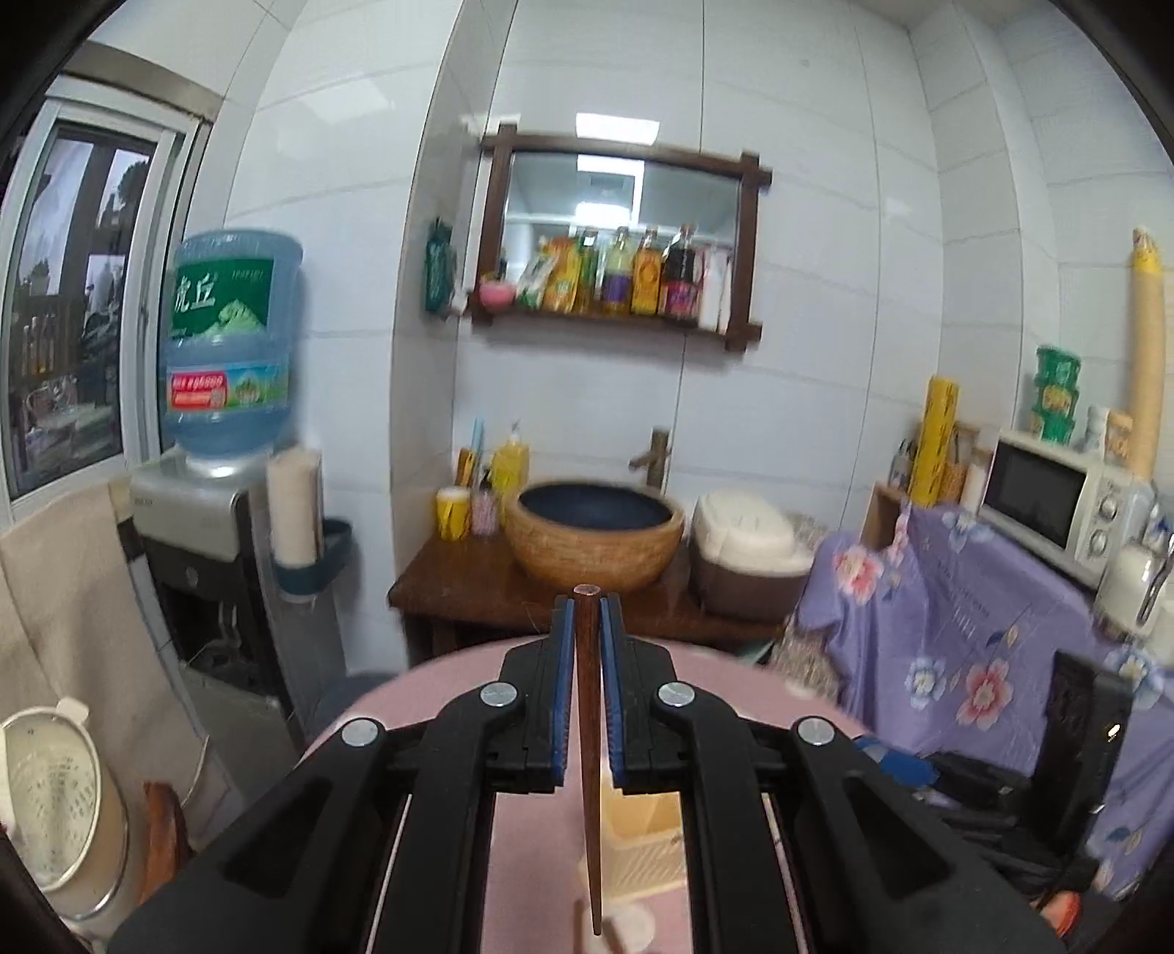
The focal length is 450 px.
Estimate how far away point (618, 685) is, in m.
0.083
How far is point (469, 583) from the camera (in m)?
0.869
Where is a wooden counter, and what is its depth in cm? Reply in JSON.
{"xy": [469, 587], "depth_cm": 84.9}
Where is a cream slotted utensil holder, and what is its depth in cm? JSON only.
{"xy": [650, 837], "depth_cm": 24.4}
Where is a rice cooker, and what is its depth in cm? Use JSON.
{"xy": [748, 551], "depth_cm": 74.3}
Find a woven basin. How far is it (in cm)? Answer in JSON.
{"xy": [594, 535], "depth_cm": 79.4}
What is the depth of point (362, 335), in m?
0.710
